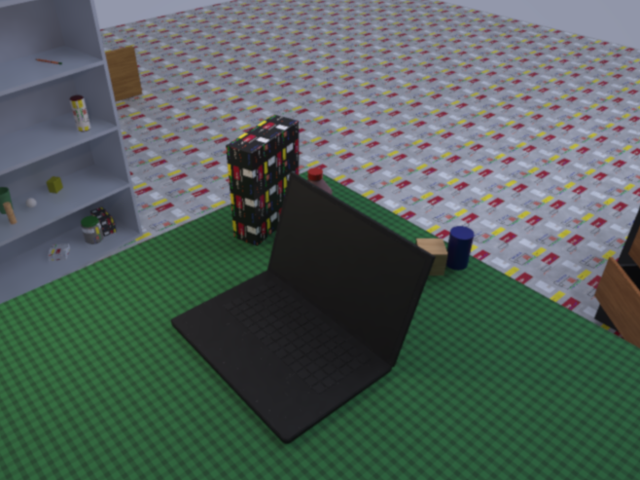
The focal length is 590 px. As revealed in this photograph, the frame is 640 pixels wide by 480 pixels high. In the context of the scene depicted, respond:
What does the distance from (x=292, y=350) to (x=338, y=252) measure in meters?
0.183

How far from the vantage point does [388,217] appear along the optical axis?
1.315m

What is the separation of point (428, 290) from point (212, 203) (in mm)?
1966

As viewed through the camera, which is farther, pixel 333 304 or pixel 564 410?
pixel 333 304

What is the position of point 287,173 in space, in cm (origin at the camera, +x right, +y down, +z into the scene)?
(-6.9, -13.9, 123.6)

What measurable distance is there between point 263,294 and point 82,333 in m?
0.326

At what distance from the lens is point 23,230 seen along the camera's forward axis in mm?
2216

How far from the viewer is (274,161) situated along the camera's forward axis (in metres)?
1.176

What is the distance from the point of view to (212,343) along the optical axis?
977mm

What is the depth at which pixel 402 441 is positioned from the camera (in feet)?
2.762

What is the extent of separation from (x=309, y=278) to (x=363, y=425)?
0.965 ft

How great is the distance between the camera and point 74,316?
40.95 inches

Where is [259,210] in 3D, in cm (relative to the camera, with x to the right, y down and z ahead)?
(-12.3, -5.9, 118.2)

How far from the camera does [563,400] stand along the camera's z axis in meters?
0.908

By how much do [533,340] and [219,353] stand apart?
1.756ft

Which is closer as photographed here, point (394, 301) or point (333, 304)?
point (394, 301)

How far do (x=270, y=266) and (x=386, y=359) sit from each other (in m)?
0.309

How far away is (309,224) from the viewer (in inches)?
40.94

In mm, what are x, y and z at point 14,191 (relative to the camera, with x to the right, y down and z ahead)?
(-1271, -203, 2396)

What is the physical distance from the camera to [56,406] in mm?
879
